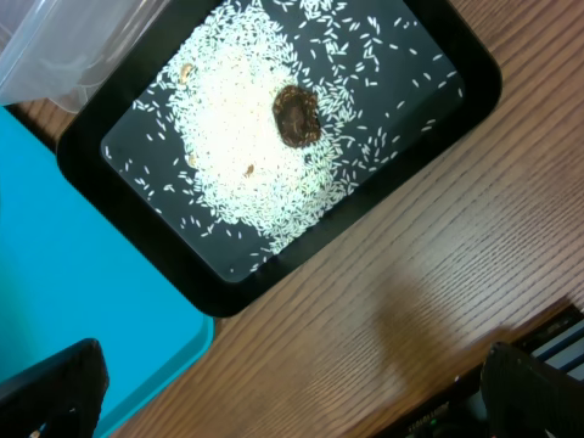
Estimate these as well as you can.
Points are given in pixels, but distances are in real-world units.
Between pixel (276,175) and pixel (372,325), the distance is 16cm.
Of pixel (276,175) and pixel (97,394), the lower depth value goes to pixel (97,394).
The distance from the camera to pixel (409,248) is 32cm.
